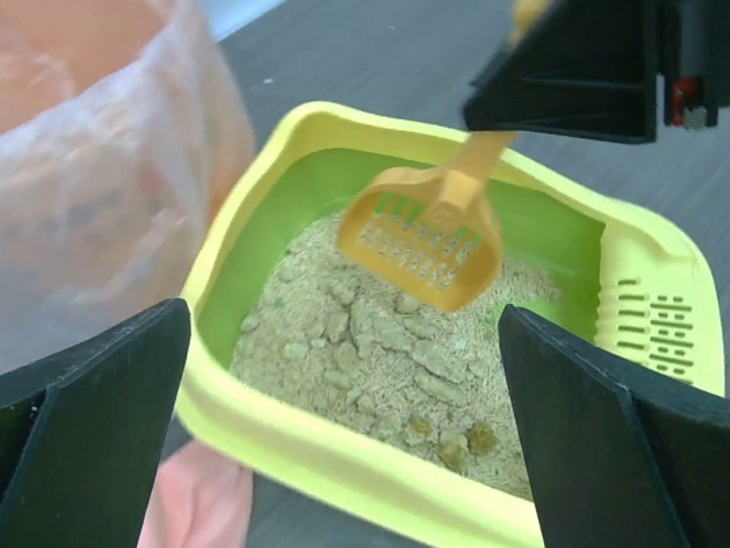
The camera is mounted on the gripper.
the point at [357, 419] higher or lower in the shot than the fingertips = lower
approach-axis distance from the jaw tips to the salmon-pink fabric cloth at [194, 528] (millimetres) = 7
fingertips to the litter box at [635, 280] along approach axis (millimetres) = 143
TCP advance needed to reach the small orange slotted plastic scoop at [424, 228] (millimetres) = 120
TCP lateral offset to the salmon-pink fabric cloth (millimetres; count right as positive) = -112
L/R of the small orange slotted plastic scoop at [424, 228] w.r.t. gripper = right
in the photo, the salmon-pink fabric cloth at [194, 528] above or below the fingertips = below
